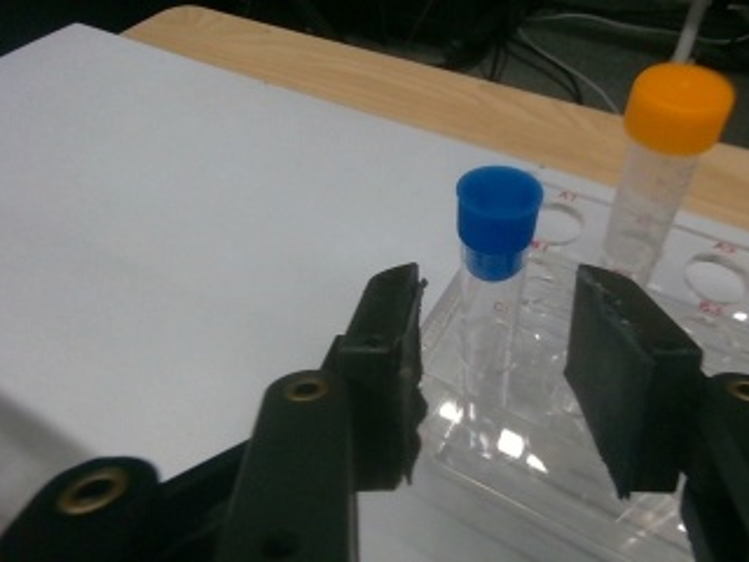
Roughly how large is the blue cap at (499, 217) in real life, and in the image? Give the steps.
Physical size: about 2.3 cm
Endpoints: (499, 167), (499, 279)
Size in pixels = 279 - 167 = 112 px
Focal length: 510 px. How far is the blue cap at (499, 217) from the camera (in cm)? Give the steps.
Depth = focal length * physical size / size in pixels = 510 * 2.3 / 112 = 10.5 cm
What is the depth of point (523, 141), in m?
0.329
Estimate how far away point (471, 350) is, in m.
0.126
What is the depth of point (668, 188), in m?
0.123
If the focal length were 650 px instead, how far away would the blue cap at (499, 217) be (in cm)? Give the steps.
Depth = focal length * physical size / size in pixels = 650 * 2.3 / 112 = 13.3 cm
